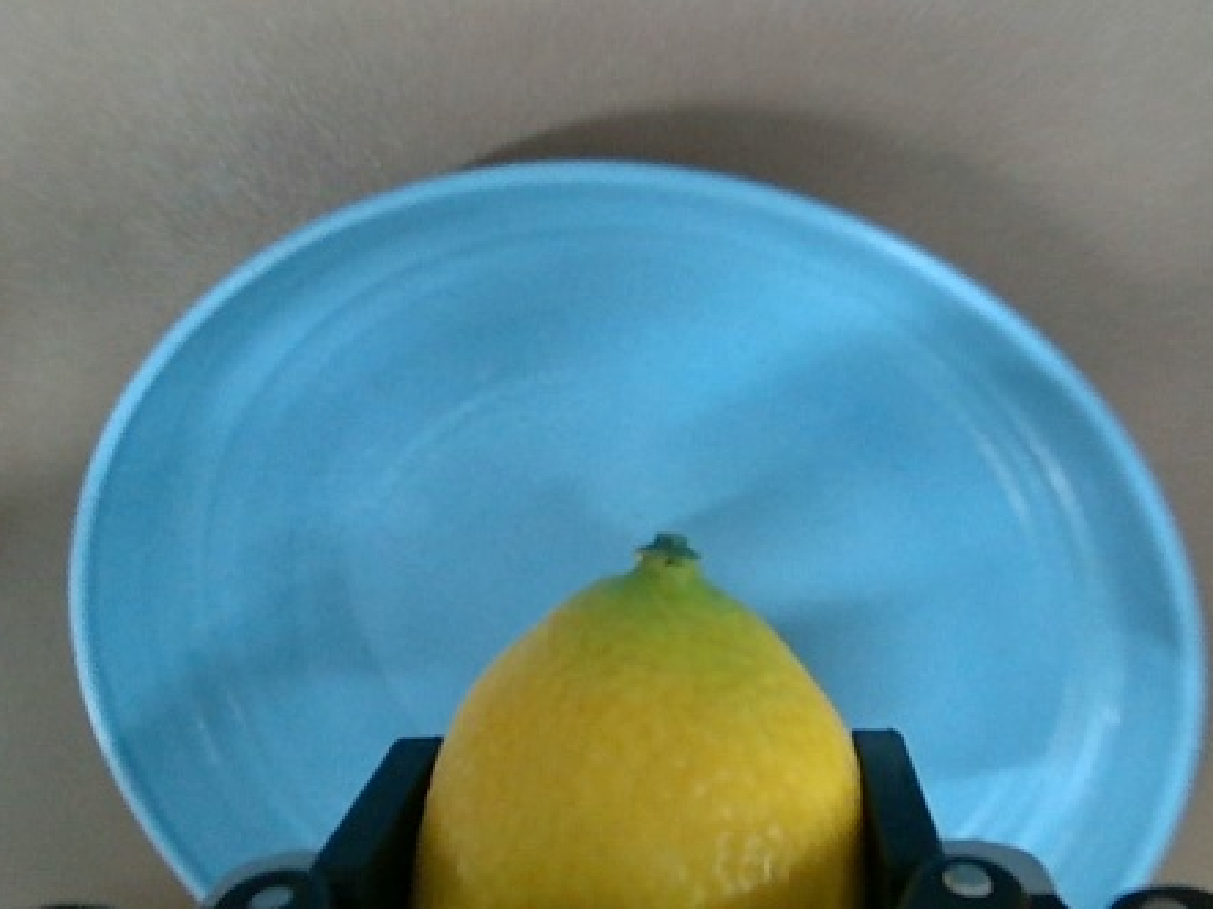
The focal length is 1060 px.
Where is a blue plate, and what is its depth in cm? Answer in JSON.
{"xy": [428, 423], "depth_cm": 19.5}
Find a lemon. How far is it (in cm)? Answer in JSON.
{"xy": [642, 861], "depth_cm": 11.7}
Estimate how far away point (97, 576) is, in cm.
19.1
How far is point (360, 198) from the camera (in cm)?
18.7
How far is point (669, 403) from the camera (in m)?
0.19
